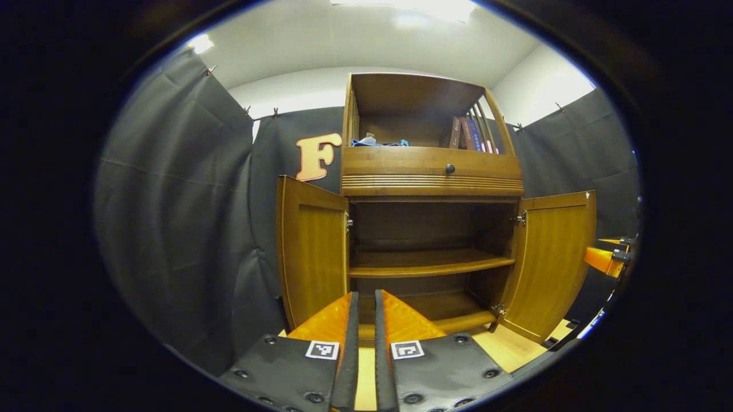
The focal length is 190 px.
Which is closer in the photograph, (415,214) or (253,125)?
(415,214)

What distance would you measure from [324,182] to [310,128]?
45.9 cm

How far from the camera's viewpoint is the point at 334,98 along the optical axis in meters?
1.322

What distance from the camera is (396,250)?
0.782 m

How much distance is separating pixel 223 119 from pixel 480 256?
142.9 cm

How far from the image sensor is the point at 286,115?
43.61 inches

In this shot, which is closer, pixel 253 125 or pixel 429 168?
pixel 429 168

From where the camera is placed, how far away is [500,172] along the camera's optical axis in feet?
1.433

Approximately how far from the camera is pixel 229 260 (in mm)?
706

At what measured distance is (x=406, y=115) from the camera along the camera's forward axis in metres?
0.851

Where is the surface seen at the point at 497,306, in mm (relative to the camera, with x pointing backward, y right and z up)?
(-451, 494, -417)

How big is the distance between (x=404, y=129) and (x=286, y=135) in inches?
30.40

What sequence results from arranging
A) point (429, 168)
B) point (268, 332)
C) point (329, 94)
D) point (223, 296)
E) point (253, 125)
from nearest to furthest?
point (429, 168), point (223, 296), point (268, 332), point (253, 125), point (329, 94)

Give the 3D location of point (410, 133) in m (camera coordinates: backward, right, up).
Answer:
(-0.880, 0.243, 0.458)

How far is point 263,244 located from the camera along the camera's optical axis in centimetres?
94.2

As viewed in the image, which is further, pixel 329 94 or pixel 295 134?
pixel 329 94

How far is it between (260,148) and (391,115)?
864mm

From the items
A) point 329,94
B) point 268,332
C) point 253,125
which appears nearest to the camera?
point 268,332

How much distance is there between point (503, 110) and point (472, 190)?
6.407 ft

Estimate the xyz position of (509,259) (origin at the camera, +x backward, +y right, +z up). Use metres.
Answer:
(-0.447, 0.478, -0.192)

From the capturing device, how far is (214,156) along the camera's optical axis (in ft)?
2.118

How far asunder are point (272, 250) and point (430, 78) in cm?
131.6

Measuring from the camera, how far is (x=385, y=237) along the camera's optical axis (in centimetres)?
79.6
